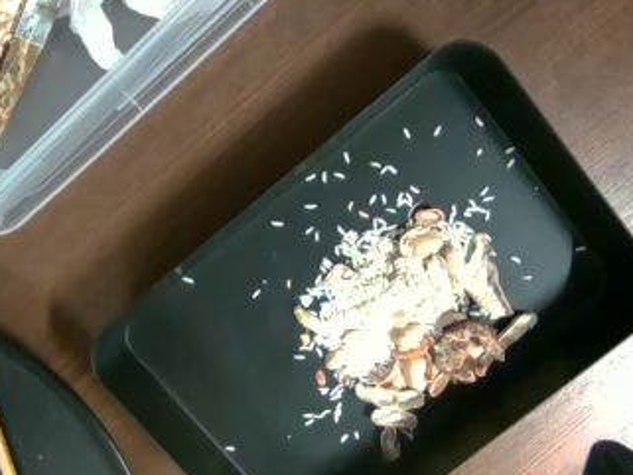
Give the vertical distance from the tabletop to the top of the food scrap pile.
around 2.1 cm

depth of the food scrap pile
around 37.5 cm

